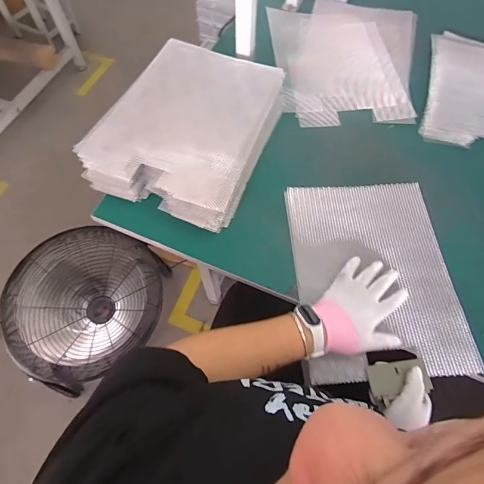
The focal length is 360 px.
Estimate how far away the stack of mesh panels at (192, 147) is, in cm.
67.5
